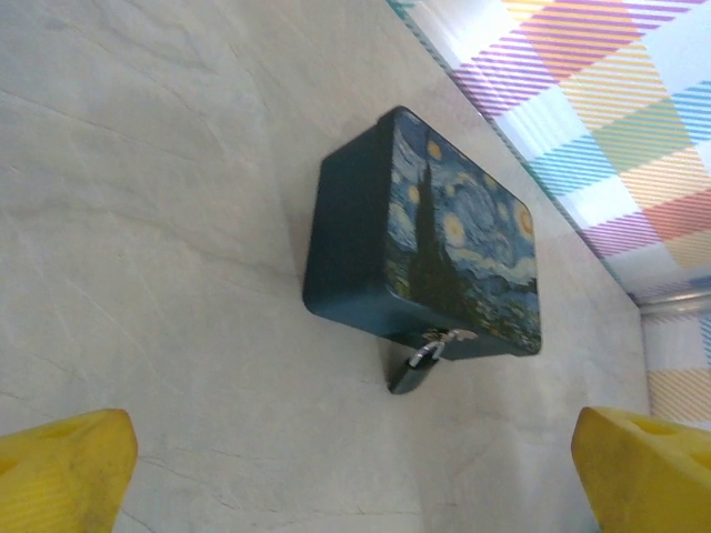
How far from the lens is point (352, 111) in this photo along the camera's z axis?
36.2 cm

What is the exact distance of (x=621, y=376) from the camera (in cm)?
63.5

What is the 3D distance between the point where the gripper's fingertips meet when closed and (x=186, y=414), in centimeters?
15.1

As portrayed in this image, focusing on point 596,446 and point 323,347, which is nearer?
point 596,446

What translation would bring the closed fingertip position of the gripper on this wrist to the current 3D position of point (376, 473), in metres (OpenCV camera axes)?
(0.017, 0.100, 0.192)

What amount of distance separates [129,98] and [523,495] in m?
0.438

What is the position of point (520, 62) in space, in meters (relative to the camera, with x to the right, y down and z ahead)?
(0.195, -0.234, 0.493)

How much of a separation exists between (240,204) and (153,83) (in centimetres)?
8.3

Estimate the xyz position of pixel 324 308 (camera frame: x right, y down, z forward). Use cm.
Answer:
(-1.5, 2.5, 27.0)

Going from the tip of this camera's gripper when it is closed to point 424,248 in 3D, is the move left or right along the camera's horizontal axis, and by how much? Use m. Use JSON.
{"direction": "right", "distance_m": 0.043}

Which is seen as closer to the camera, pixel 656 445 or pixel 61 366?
pixel 656 445

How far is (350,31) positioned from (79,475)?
1.324ft

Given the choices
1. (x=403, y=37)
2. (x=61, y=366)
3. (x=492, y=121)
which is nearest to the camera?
(x=61, y=366)

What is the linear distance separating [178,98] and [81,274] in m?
0.119

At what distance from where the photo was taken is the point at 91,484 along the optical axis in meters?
0.080

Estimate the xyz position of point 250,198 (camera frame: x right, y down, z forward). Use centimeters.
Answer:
(-6.1, -4.4, 27.2)

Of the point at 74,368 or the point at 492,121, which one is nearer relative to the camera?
the point at 74,368

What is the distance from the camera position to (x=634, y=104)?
0.505 m

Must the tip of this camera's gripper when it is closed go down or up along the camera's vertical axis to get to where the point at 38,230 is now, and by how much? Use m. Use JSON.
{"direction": "up", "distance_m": 0.052}

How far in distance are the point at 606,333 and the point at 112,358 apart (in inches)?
25.86

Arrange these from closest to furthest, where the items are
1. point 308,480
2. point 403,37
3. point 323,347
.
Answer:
1. point 308,480
2. point 323,347
3. point 403,37

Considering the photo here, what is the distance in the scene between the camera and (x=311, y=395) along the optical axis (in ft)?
0.875

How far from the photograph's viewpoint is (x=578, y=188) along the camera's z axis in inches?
24.54

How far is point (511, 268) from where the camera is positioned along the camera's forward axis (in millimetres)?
320

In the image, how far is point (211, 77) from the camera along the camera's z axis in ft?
0.900

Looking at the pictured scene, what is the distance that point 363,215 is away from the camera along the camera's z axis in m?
0.255

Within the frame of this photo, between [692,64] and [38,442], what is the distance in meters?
0.616
